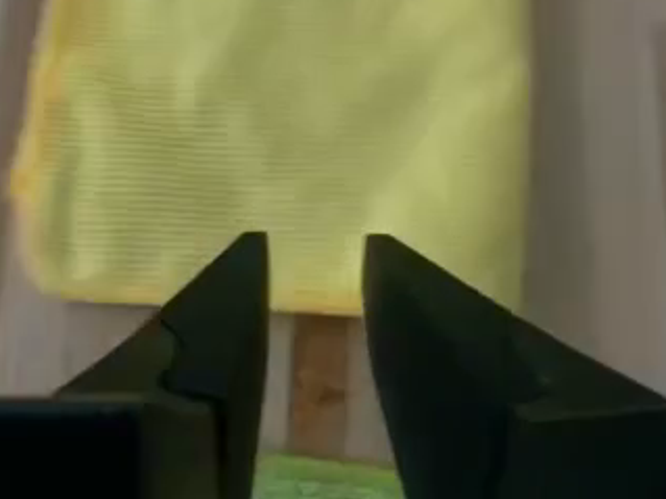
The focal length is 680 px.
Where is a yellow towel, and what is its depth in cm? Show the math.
Pixel: (282, 74)
Endpoints: (40, 40), (527, 40)
Size in the image = 527 − 40 = 487 px
Physical size ≈ 14.8 cm
Depth = focal length × physical size / size in the image = 680 × 14.8 / 487 = 20.7 cm
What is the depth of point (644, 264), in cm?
16.6
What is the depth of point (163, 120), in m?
0.203
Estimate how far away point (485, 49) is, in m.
0.188
